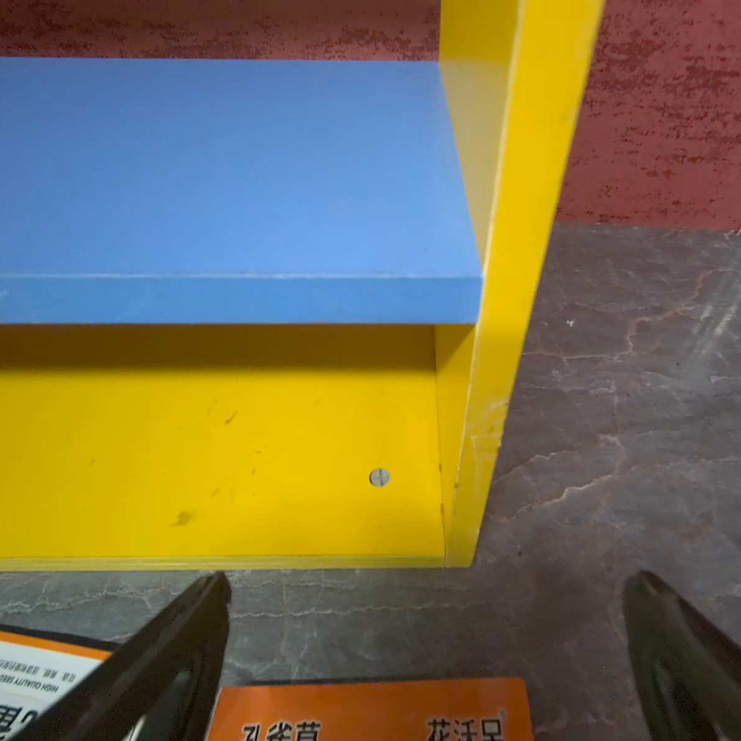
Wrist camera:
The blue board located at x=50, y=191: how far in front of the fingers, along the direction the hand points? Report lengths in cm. Around 5.8 cm to go.
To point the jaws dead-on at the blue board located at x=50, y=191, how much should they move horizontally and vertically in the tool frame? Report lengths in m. To center the blue board located at x=50, y=191 on the tool axis, the gripper moves 0.102 m to the left and 0.076 m up.
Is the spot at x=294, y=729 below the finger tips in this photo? Yes.
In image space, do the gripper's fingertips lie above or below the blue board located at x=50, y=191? The gripper's fingertips appear below the blue board located at x=50, y=191 in the picture.
